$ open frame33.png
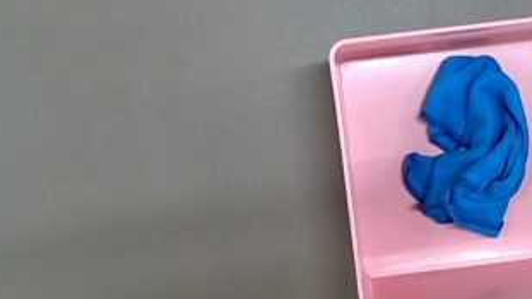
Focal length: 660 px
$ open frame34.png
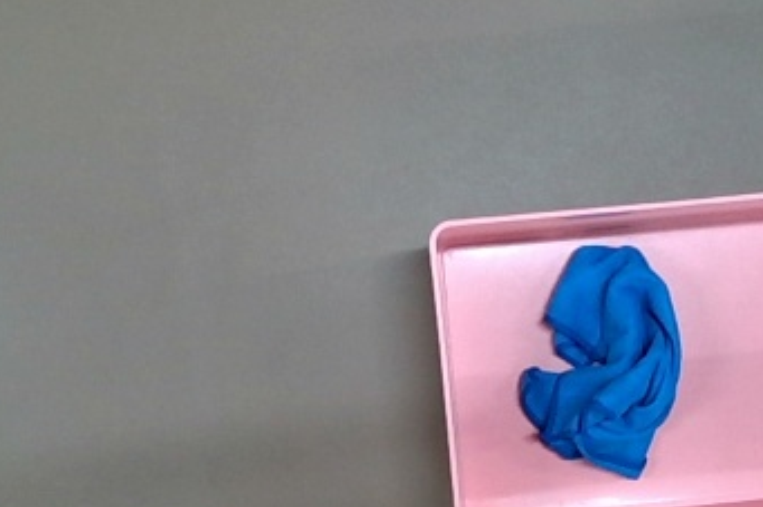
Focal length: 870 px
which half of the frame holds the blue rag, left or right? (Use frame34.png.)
right
